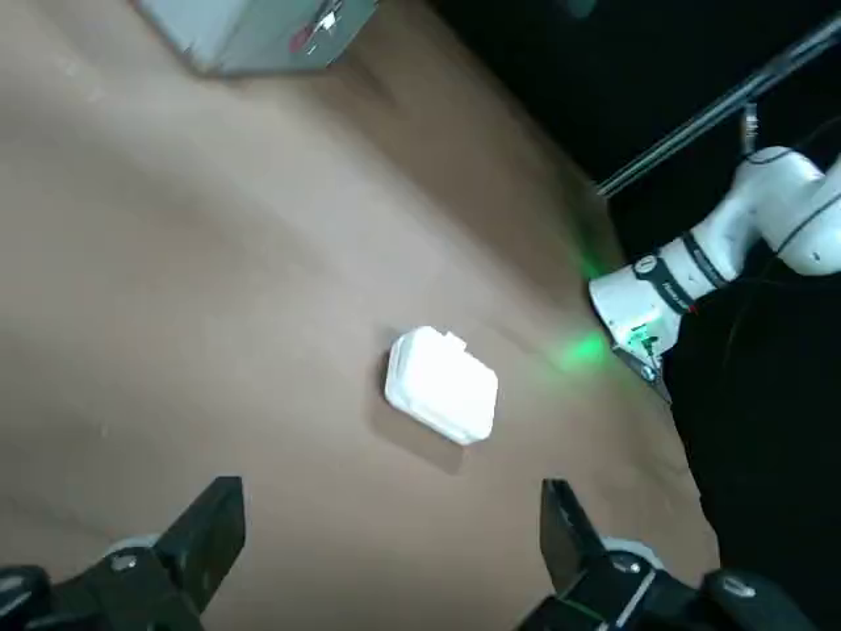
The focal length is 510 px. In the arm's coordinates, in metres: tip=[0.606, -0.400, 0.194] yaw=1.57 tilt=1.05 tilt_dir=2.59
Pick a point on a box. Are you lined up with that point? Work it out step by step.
Box: at (443, 384)
Where the gripper would land if lowered vertically: (165, 594)
Gap right in the picture ~ 0.170 m
Gap up in the picture ~ 0.190 m
Picture right, in the arm's axes = (cos(yaw), sin(yaw)) = (cos(1.57), sin(1.57)) = (0.001, 1.000)
Picture up, in the arm's axes = (-sin(yaw), cos(yaw)) = (-1.000, 0.001)
Move = gap right * picture right + gap up * picture up = 0.170 * (0.001, 1.000) + 0.190 * (-1.000, 0.001) = (-0.190, 0.170) m
Target = tip + move = (0.606, -0.400) + (-0.190, 0.170) = (0.416, -0.230) m
Length of the move = sqrt((-0.190)**2 + 0.170**2) = 0.255 m
Lined up (within 0.02 m)? 0.255 >= 0.02, so no
